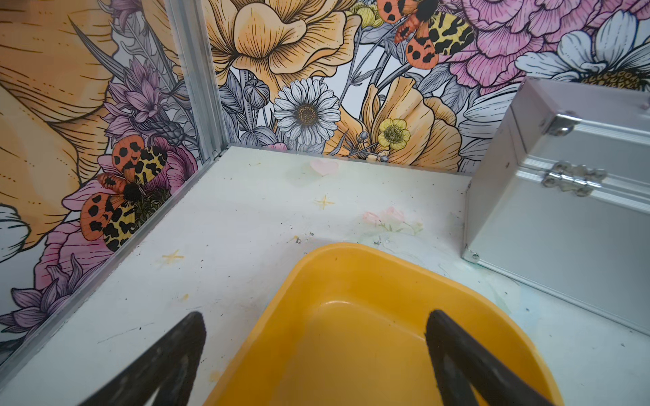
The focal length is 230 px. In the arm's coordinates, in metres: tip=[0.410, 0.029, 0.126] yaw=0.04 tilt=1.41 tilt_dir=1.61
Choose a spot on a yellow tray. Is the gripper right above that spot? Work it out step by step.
Yellow tray: at (351, 267)
Going straight down, the gripper lands: below the picture
Error right in the picture ≈ 0.034 m
Error up in the picture ≈ 0.078 m
Picture right, in the arm's axes = (cos(yaw), sin(yaw)) = (cos(0.04), sin(0.04)) = (0.999, 0.040)
Picture up, in the arm's axes = (-sin(yaw), cos(yaw)) = (-0.040, 0.999)
Move = error right × picture right + error up × picture up = 0.034 × (0.999, 0.040) + 0.078 × (-0.040, 0.999) = (0.031, 0.079) m
New position = tip + move = (0.410, 0.029) + (0.031, 0.079) = (0.441, 0.108) m
Length of the move = √(0.031² + 0.079²) = 0.085 m
Lined up (within 0.02 m)? 0.085 ≥ 0.02, so no
